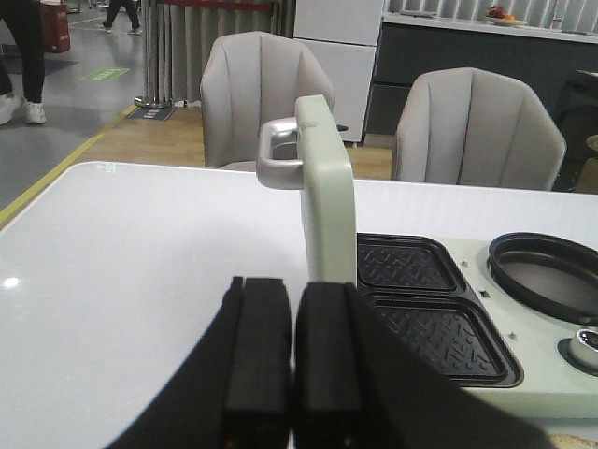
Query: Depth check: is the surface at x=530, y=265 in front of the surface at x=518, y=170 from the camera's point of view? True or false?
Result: true
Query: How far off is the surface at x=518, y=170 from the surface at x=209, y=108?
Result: 3 feet
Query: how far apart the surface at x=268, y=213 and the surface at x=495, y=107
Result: 3 feet
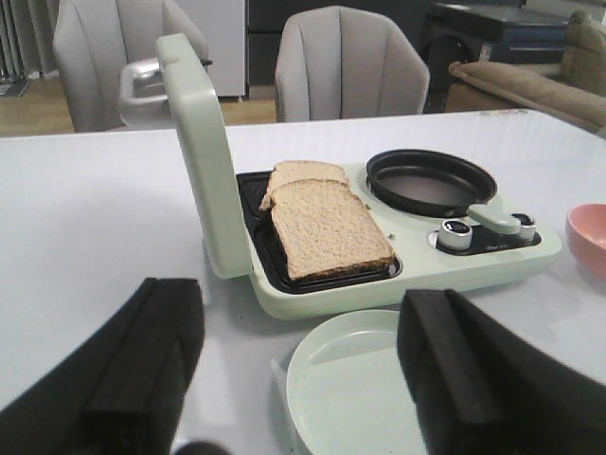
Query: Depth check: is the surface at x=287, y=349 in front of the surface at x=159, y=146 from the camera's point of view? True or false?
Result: true
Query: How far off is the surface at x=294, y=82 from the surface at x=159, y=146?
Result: 2 feet
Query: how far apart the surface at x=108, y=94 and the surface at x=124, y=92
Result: 4 feet
